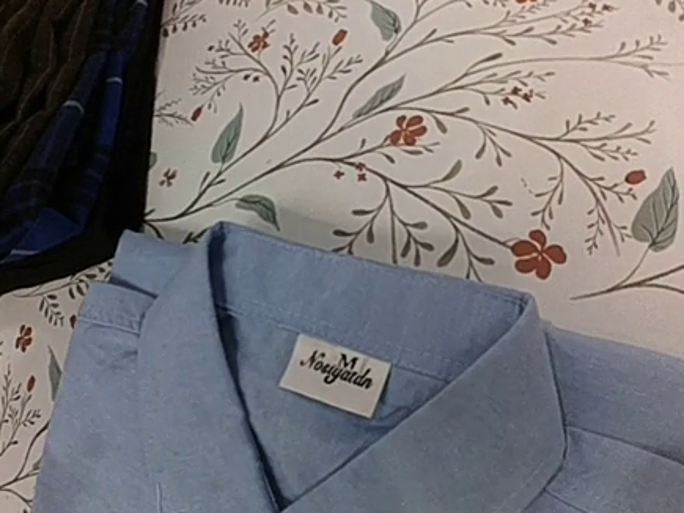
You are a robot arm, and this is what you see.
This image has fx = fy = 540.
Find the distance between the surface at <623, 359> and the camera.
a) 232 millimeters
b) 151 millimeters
b
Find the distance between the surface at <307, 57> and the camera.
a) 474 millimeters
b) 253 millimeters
b
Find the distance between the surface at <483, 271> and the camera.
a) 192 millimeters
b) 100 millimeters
a
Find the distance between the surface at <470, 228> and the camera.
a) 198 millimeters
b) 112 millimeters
a
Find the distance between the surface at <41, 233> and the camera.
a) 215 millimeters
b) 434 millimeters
a
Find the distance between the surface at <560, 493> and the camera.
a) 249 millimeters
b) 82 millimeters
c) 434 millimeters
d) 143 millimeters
d
